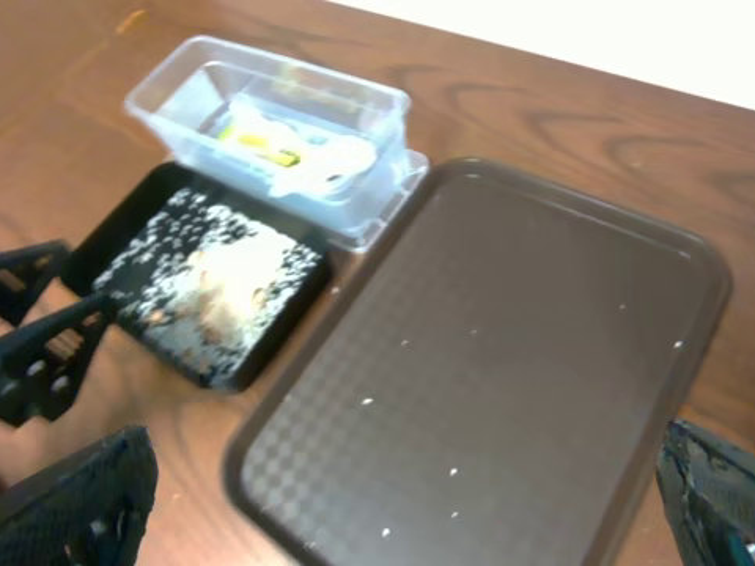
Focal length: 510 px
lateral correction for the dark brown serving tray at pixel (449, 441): right
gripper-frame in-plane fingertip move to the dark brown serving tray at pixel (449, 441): right: 4.1 centimetres, down: 22.1 centimetres
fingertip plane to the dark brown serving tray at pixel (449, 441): 25.4 centimetres
